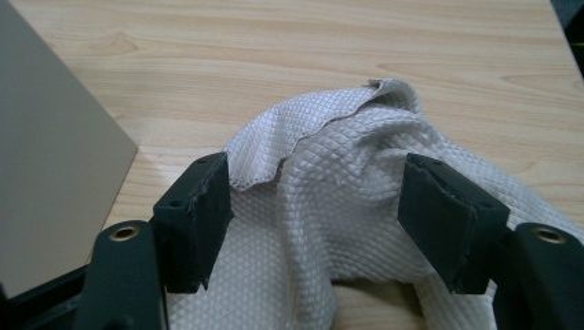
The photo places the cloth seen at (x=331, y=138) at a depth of 10.0 centimeters.
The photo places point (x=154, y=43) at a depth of 22.0 centimeters.
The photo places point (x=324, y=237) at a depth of 11.6 centimeters.
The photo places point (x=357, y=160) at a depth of 9.8 centimeters.
